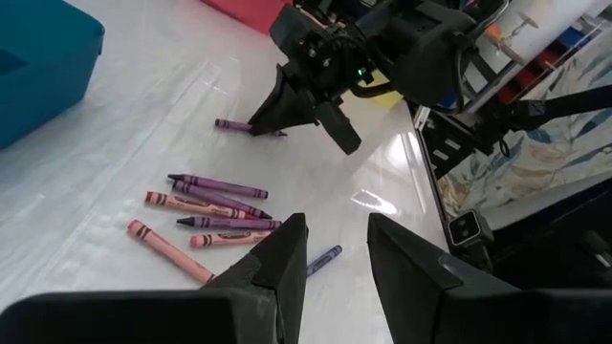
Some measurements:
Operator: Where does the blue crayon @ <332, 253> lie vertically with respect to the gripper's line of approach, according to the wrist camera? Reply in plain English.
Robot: Just 11.8 cm down.
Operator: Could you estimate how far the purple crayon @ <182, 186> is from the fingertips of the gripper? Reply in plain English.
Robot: Estimated at 19.0 cm.
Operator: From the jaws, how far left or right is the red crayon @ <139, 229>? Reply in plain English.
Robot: Close to 13.1 cm to the left.
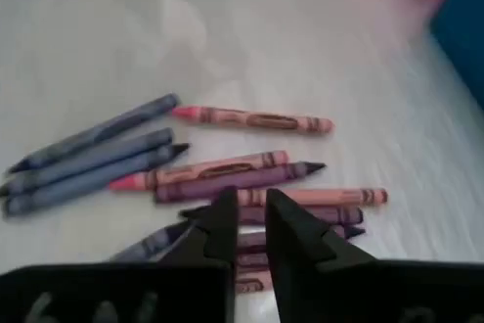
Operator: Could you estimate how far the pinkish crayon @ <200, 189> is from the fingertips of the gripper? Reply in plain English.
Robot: Estimated at 5.9 cm.
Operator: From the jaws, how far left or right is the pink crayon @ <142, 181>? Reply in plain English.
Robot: Close to 5.2 cm to the left.
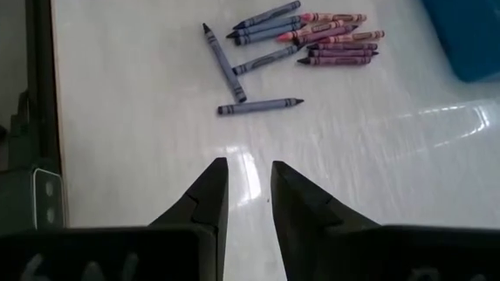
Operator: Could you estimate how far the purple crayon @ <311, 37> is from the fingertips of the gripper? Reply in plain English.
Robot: Estimated at 25.7 cm.
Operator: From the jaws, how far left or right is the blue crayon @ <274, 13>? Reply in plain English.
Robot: Close to 4.7 cm to the right.
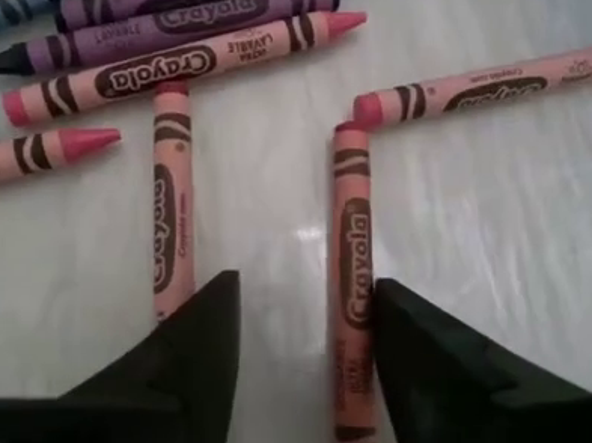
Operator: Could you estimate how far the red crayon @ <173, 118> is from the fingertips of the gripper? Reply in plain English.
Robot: Estimated at 4.9 cm.
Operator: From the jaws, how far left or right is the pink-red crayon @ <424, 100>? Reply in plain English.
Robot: Close to 3.1 cm to the right.
